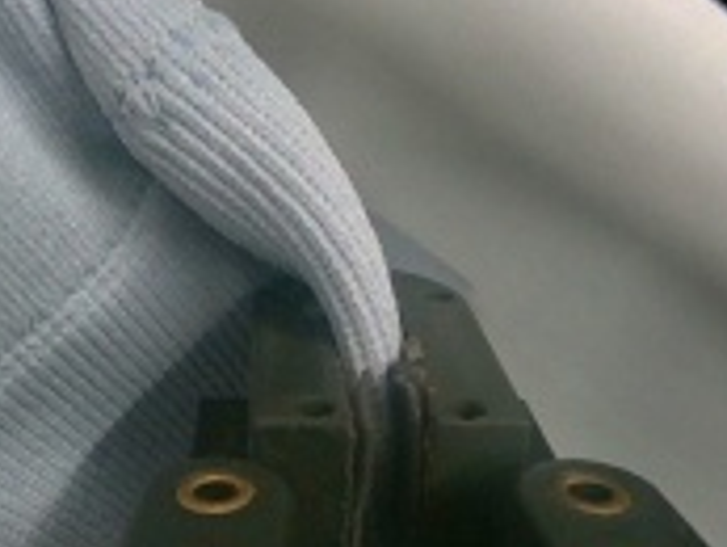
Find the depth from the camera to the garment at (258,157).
4.2 in
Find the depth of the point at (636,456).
7.5 in
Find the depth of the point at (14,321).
5.0 in
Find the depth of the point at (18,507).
4.8 in
